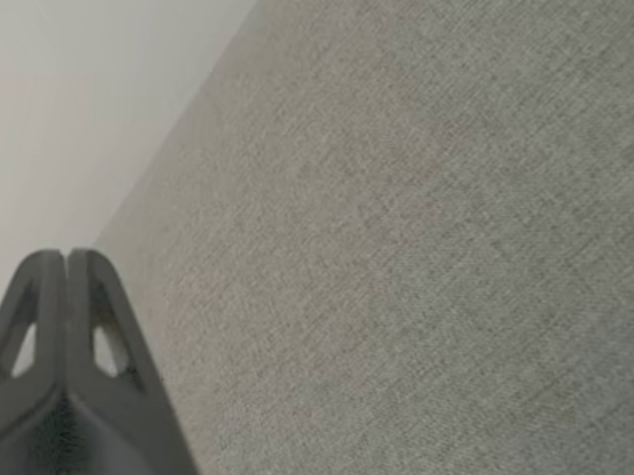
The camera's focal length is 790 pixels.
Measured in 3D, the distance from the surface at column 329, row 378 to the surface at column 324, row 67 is one hundred thirteen millimetres.
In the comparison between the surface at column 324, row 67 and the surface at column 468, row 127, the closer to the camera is the surface at column 468, row 127.
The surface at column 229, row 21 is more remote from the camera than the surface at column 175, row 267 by two hundred seventy millimetres.
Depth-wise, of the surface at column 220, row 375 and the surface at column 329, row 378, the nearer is the surface at column 329, row 378.
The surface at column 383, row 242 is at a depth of two hundred thirty-nine millimetres.
